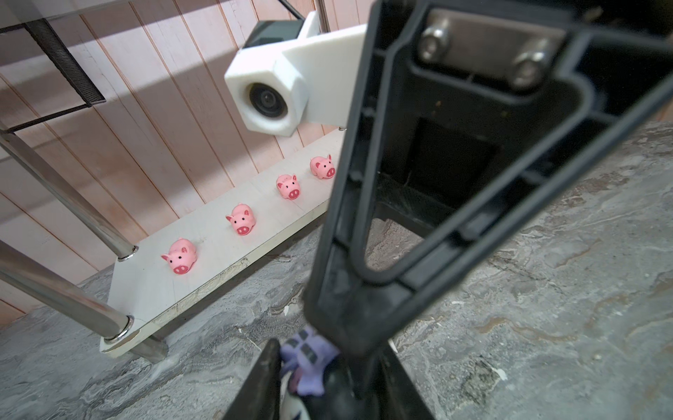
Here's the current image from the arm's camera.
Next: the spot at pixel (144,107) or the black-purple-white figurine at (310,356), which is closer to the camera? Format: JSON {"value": "black-purple-white figurine at (310,356)"}
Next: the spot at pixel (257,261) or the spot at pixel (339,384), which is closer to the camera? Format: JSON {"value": "spot at pixel (339,384)"}
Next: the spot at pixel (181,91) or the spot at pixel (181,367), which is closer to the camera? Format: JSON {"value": "spot at pixel (181,367)"}
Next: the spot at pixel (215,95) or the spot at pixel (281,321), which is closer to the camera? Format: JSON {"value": "spot at pixel (281,321)"}
